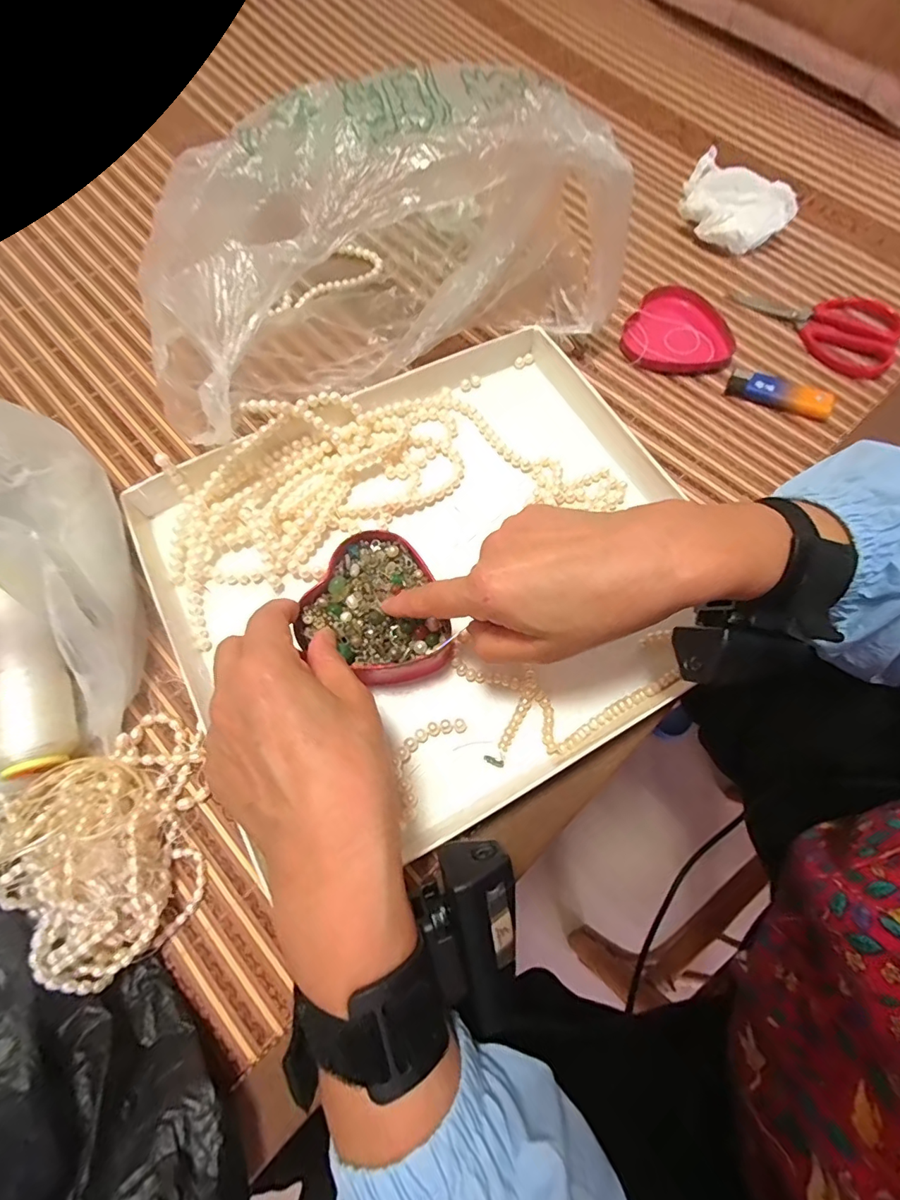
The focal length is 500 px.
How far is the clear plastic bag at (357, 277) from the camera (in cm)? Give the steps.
Endpoints: (143, 305), (627, 160)
Actual size ~ 36.5 cm
Size in the image = sqrt((627 - 143)**2 + (305 - 160)**2) = 505 px
Depth = focal length * actual size / size in the image = 500 * 36.5 / 505 = 36.1 cm
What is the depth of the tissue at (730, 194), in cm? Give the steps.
Endpoints: (686, 179), (784, 229)
Actual size ~ 10.8 cm
Size in the image = sqrt((784 - 686)**2 + (229 - 179)**2) = 110 px
Depth = focal length * actual size / size in the image = 500 * 10.8 / 110 = 49.1 cm
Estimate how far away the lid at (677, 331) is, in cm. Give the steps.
Endpoints: (619, 343), (735, 344)
Actual size ~ 10.1 cm
Size in the image = sqrt((735 - 619)**2 + (344 - 343)**2) = 116 px
Depth = focal length * actual size / size in the image = 500 * 10.1 / 116 = 43.5 cm
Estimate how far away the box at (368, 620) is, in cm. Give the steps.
Endpoints: (294, 629), (451, 629)
Actual size ~ 9.9 cm
Size in the image = 451 - 294 = 157 px
Depth = focal length * actual size / size in the image = 500 * 9.9 / 157 = 31.5 cm
